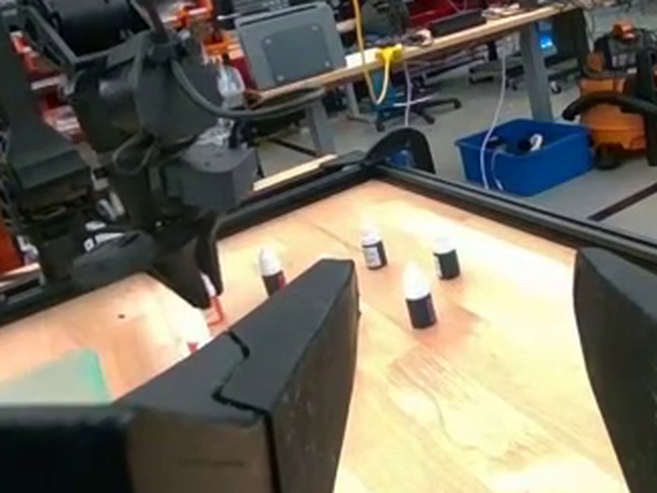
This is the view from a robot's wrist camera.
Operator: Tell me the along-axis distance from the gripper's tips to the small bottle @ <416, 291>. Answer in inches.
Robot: Looks like 12.3 inches.
